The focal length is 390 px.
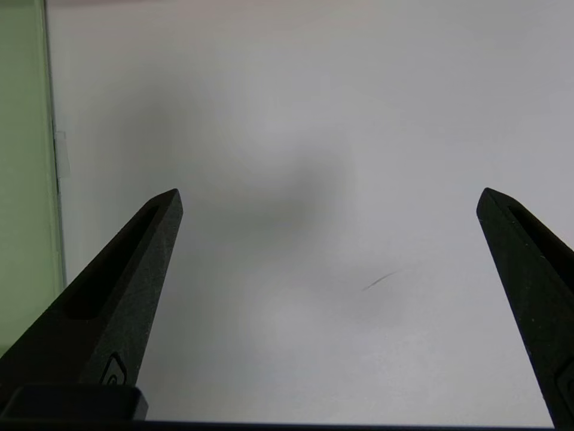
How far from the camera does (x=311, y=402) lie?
0.806 ft

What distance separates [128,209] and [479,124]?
24.4 cm

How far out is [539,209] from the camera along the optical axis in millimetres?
259

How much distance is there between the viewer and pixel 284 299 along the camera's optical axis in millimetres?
251

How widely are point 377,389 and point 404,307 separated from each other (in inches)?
2.16

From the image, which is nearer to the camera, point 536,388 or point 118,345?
point 118,345

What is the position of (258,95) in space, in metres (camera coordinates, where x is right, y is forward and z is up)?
(-0.019, 0.264, 0.081)

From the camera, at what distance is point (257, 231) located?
25.5 cm

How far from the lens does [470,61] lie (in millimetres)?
269

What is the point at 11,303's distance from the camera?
0.246 m

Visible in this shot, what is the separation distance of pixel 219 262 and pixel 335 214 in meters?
0.083

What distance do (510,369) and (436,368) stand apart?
0.163ft

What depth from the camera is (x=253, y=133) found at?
0.857 feet

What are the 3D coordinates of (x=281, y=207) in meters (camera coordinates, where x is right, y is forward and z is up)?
(-0.004, 0.257, 0.005)

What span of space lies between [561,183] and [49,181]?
1.119 feet

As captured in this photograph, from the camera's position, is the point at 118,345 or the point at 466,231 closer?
the point at 118,345

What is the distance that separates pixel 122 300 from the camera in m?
0.078

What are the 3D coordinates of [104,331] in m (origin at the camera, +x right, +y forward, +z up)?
(-0.033, 0.070, -0.021)

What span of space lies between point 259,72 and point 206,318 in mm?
167

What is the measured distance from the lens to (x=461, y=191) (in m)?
0.260
